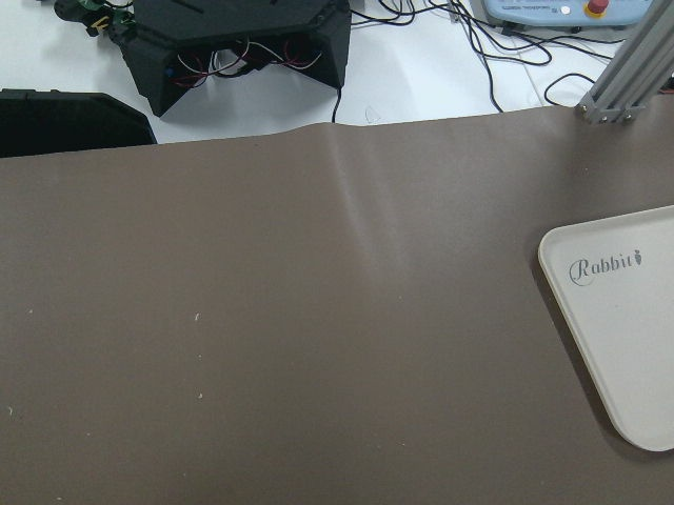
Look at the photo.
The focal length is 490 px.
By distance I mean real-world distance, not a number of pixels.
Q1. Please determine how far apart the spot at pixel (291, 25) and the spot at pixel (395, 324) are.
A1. 381 millimetres

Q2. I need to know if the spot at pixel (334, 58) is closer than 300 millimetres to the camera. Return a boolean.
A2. false

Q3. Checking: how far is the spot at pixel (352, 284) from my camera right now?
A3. 473 millimetres

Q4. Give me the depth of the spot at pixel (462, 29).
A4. 794 millimetres

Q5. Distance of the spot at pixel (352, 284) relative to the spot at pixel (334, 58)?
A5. 329 millimetres

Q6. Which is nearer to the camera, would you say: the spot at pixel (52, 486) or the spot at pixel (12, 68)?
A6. the spot at pixel (52, 486)

